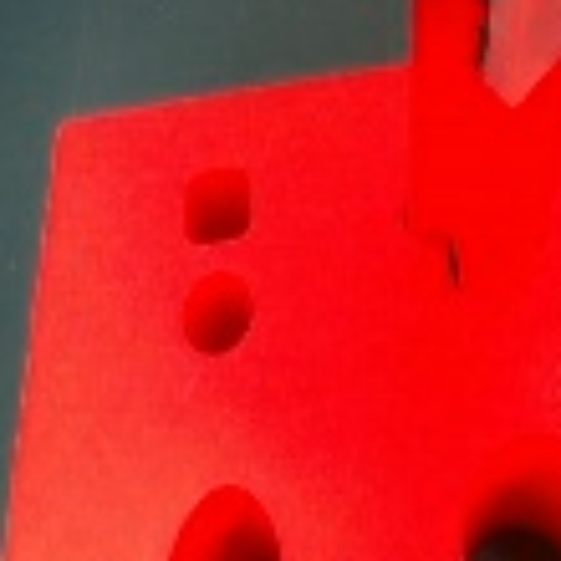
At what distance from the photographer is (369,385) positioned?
19.2 cm

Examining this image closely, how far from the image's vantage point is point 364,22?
0.303 metres

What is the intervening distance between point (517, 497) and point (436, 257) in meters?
0.050

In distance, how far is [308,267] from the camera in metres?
0.207

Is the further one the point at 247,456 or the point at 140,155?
the point at 140,155

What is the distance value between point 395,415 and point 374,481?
0.50 inches

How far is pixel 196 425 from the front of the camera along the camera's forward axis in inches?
7.68

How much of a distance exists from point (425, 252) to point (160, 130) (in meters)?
0.082

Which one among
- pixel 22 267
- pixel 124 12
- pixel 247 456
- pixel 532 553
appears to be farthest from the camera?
pixel 124 12

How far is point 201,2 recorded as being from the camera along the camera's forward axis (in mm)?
321

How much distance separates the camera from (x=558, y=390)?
0.600 ft

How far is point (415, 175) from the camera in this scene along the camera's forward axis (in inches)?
7.05

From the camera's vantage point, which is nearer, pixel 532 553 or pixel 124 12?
pixel 532 553

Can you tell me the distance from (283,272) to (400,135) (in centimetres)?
4.4

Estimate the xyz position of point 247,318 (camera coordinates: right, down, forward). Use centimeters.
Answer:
(-0.8, 0.7, 21.6)

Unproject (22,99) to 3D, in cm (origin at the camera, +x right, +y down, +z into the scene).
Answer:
(-9.5, -5.2, 31.4)

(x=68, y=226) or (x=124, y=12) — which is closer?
(x=68, y=226)

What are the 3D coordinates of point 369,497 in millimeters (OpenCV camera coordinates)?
(20, 36, 181)

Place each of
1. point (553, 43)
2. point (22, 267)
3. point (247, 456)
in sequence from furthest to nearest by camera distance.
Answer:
point (22, 267) > point (247, 456) > point (553, 43)

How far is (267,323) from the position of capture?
0.665 ft

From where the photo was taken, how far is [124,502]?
191 mm

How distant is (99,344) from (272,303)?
43 mm
